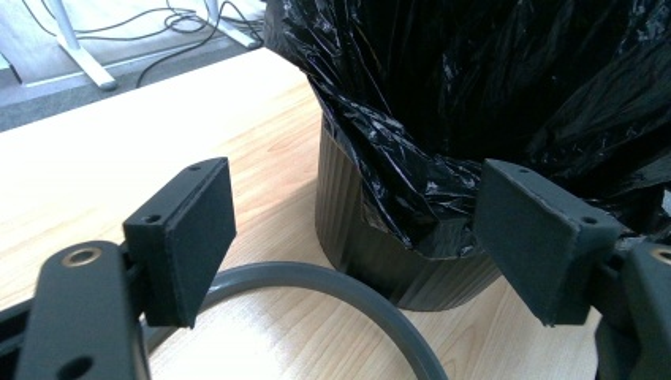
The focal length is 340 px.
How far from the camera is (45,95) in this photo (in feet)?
4.52

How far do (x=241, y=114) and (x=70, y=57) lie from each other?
64.94 inches

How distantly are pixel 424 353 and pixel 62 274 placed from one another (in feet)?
0.86

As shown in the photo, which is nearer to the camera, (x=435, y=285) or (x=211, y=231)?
(x=211, y=231)

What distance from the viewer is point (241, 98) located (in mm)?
490

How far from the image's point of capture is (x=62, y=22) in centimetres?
150.5

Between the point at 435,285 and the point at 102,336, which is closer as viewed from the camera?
the point at 102,336

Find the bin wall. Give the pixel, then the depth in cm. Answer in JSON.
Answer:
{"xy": [356, 238], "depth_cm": 27.5}

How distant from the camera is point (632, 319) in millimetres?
61

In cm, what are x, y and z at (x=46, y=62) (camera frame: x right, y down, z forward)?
(-129.5, -57.1, 152.8)

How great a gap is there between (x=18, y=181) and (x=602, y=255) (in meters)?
0.46

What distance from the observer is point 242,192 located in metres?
0.37

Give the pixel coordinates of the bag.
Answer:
[420, 197]

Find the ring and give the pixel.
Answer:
[333,285]

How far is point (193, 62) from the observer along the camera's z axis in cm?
172.1

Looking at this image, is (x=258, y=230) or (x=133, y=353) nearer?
(x=133, y=353)

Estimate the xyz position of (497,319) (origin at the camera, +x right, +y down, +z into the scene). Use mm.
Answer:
(150, 119, 314)

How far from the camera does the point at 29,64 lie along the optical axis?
59.07 inches

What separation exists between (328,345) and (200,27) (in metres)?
2.15

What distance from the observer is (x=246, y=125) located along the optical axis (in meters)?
0.45
